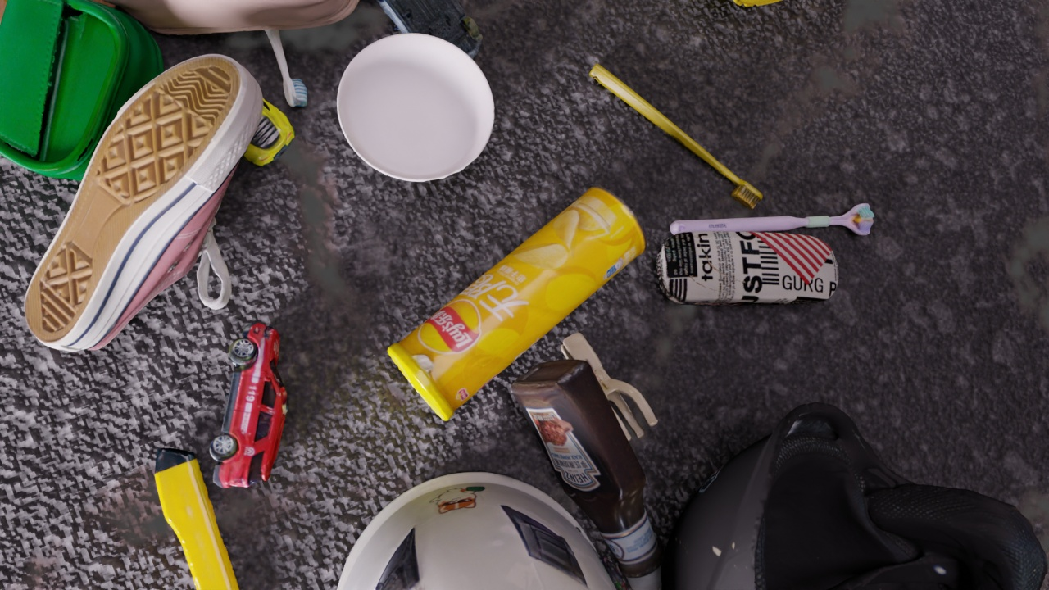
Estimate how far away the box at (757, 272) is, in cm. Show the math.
Opposite edges: (657, 268), (838, 265)
Actual span across the view ≈ 15.5 cm
Apparent span = √((838 - 657)² + (268 - 265)²) = 181 px
Focal length ≈ 750 px
Distance from the camera = focal length × actual span / apparent span = 750 × 15.5 / 181 = 64.2 cm
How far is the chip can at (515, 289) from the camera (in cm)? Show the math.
Opposite edges: (412, 387), (628, 207)
Actual span across the view ≈ 22.1 cm
Apparent span = √((628 - 412)² + (387 - 207)²) = 281 px
Distance from the camera = focal length × actual span / apparent span = 750 × 22.1 / 281 = 59.0 cm
